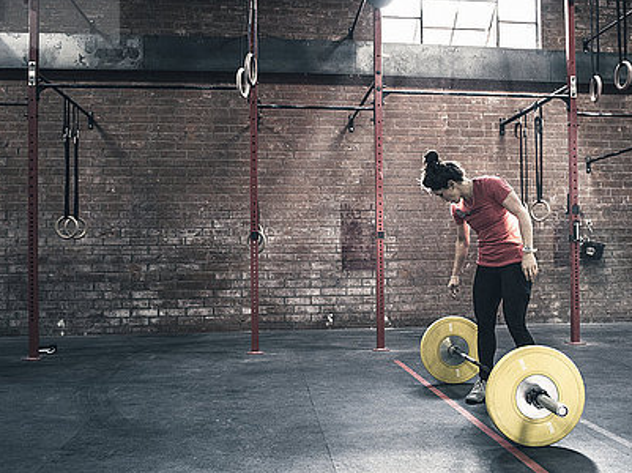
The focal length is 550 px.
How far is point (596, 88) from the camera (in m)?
5.637
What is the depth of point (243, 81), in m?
4.900
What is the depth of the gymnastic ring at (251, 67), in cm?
499.6
